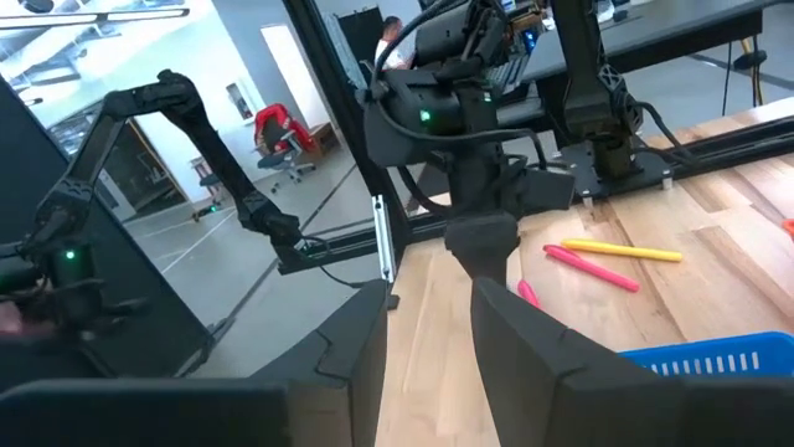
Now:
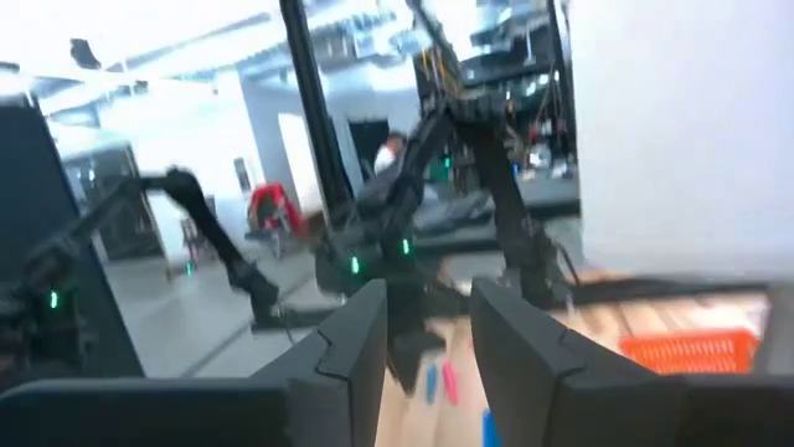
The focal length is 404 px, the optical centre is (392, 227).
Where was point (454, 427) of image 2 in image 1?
hidden
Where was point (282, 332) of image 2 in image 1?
[313, 266]
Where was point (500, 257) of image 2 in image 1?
[550, 138]
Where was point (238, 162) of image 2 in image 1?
[231, 87]
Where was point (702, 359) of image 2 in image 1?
out of view
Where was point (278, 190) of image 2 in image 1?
[280, 110]
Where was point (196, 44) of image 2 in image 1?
out of view
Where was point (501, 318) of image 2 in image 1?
on the gripper
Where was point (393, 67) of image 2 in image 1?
out of view
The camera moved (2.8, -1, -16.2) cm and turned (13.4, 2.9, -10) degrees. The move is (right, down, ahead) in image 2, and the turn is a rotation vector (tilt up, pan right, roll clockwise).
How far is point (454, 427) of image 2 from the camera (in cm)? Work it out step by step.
Match in image 1: hidden, so can't triangulate
Estimated depth ~ 51.0 cm
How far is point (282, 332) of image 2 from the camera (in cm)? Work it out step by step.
Match in image 1: (313, 266)
Lens distortion: small
Without the rotation = (313, 266) rotated by (-13.4, -2.9, 10) degrees = (273, 349)
Disparity in y = 349 - 332 = 17 px
Pixels from centre = 349 - 227 = 122 px
Depth = (focal length * move down - pixels from centre * move ahead) / disparity = (404 * (-1) - 122 * (-16.2)) / 17 = (-404 - (-1976.4)) / 17 = 1572.4 / 17 = 92.5 cm
